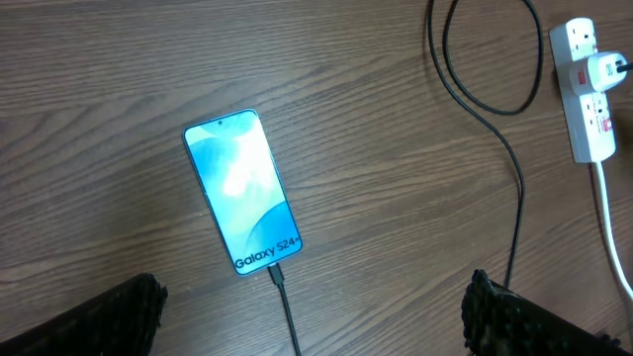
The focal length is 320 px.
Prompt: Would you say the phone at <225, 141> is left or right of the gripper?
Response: left

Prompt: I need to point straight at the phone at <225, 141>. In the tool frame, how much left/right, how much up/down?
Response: 91 mm left / 35 mm down

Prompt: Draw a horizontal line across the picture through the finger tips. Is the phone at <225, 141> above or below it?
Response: above

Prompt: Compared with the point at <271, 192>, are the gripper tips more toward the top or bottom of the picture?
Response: bottom

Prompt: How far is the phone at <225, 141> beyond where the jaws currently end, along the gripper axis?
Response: approximately 229 mm

